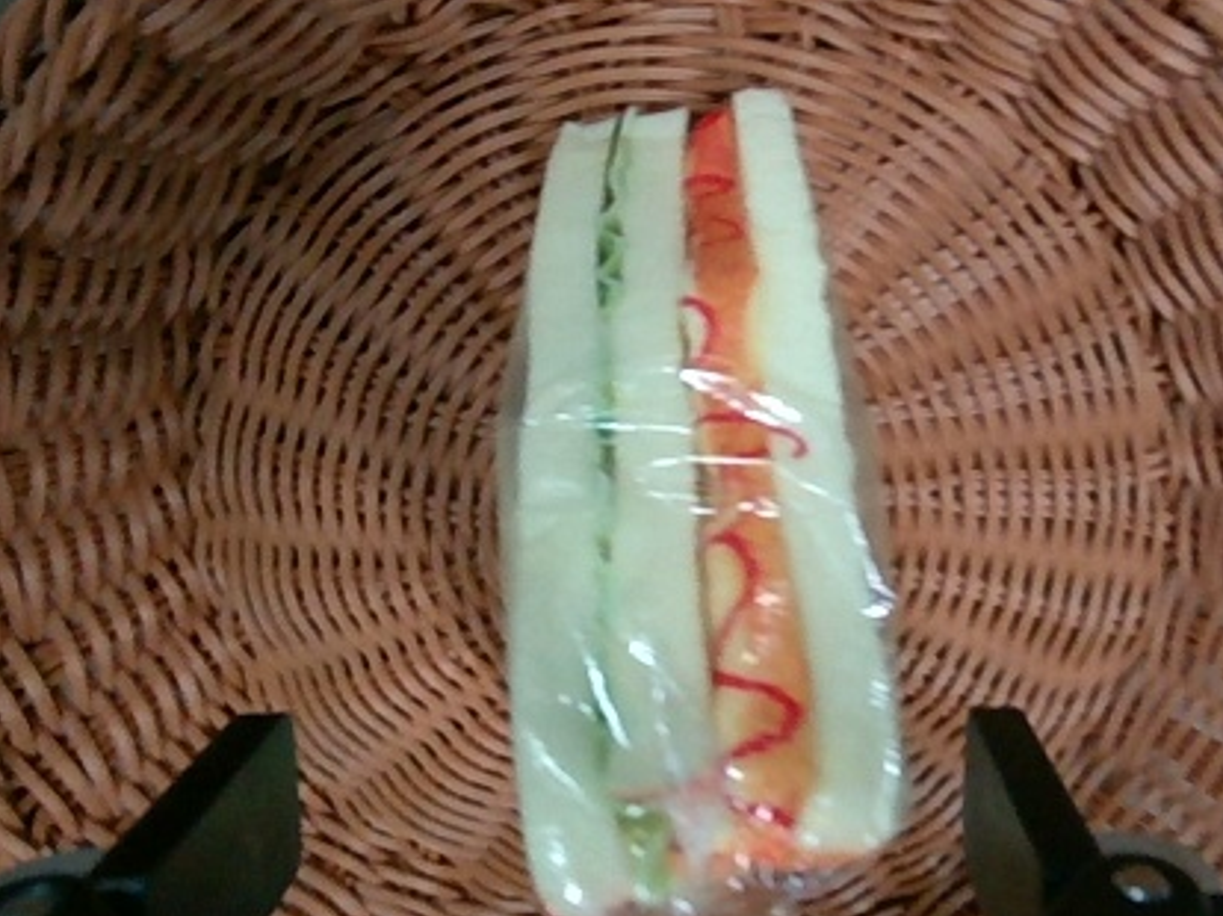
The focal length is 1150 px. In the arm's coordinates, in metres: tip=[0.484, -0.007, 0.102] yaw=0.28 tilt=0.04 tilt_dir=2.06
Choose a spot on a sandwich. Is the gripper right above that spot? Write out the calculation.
Sandwich: at (701, 515)
Where the gripper would land: (693, 715)
Offset right in the picture ≈ 0.001 m
Offset up in the picture ≈ 0.029 m
Picture right, in the arm's axes = (cos(yaw), sin(yaw)) = (cos(0.28), sin(0.28)) = (0.961, 0.276)
Picture up, in the arm's axes = (-sin(yaw), cos(yaw)) = (-0.276, 0.961)
Move = offset right × picture right + offset up × picture up = 0.001 × (0.961, 0.276) + 0.029 × (-0.276, 0.961) = (-0.007, 0.028) m
New position = tip + move = (0.484, -0.007) + (-0.007, 0.028) = (0.477, 0.021) m
Distance to move = √((-0.007)² + 0.028²) = 0.029 m
Lined up (within 0.02 m)? 0.029 ≥ 0.02, so no
